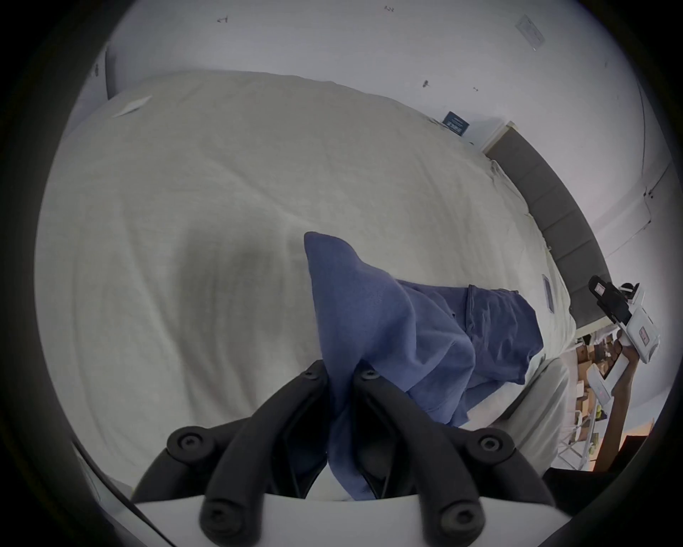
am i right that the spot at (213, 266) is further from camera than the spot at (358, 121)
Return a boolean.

false

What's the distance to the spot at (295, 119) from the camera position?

33.1 centimetres

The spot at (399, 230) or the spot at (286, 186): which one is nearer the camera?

the spot at (286, 186)

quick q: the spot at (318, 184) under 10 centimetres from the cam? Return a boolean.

false

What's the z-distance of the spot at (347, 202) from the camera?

27.3 centimetres

